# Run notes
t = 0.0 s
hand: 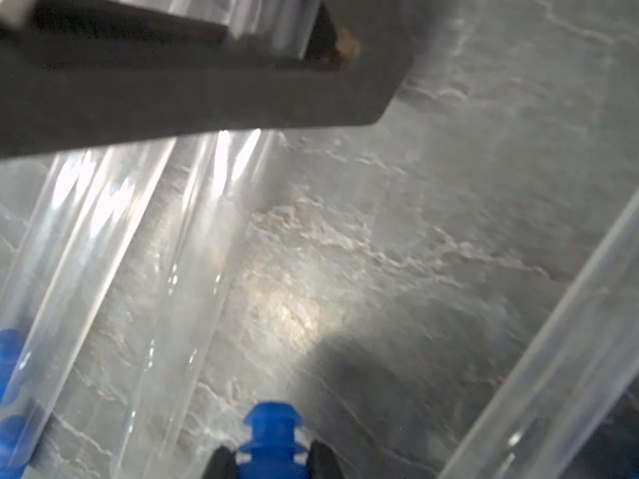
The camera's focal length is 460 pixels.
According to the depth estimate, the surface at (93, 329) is 0.133 m from the camera.
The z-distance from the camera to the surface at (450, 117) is 0.095 m.
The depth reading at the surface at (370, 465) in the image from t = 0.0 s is 0.110 m.
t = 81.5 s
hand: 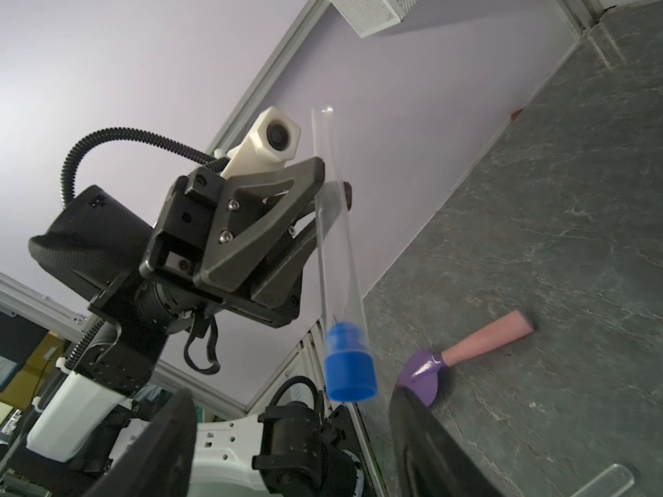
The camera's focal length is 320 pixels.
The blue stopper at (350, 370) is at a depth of 0.098 m.
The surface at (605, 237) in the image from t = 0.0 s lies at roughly 0.091 m from the camera.
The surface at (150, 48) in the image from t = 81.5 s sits 0.460 m from the camera.
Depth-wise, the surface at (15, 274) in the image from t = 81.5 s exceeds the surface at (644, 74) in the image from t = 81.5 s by 0.073 m.
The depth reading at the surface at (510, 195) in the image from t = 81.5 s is 0.517 m.
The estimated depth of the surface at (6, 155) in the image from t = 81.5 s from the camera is 0.462 m.
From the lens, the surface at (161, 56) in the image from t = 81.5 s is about 0.466 m away.
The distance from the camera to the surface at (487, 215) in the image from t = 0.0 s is 0.096 m.
